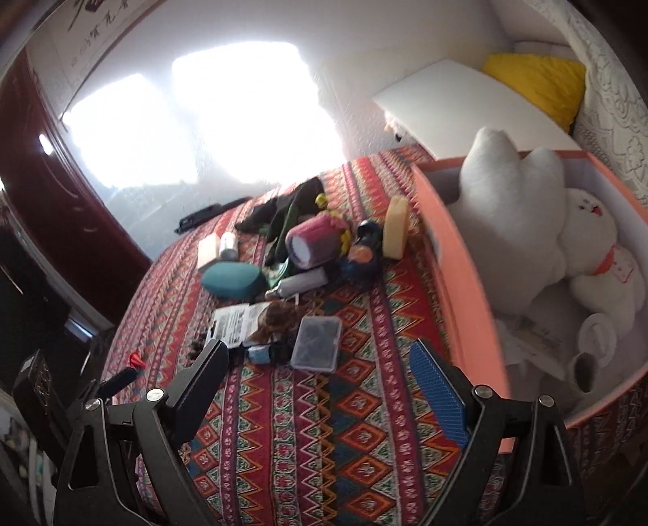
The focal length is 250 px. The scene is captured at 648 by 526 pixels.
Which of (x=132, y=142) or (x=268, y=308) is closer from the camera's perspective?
(x=268, y=308)

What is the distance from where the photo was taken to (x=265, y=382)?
30.3 cm

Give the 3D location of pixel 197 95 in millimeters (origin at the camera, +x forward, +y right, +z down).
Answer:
(561, -379, -563)

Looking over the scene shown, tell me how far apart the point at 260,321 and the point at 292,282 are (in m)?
0.080

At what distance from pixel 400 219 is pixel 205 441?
0.409 m

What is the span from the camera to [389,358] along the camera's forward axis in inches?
10.41

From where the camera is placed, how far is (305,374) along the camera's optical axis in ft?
0.954

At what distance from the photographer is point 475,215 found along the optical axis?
0.218m

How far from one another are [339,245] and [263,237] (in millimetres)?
243

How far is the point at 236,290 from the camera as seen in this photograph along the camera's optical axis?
1.366 feet

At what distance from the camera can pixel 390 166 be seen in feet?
1.826

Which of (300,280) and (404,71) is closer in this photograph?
(300,280)

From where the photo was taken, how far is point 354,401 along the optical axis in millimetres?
248

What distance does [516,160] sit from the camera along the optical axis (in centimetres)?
19.1

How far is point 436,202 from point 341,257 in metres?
0.173

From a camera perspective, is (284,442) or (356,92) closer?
(284,442)

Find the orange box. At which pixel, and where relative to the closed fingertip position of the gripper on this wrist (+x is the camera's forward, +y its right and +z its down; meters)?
(465, 283), offset (0.049, 0.120, -0.029)

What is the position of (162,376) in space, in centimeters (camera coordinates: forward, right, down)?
(37.5, -29.6, 19.3)
